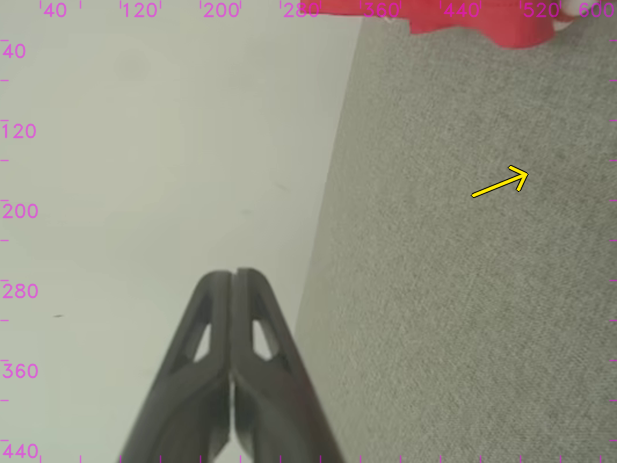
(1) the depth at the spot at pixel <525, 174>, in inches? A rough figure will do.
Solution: 9
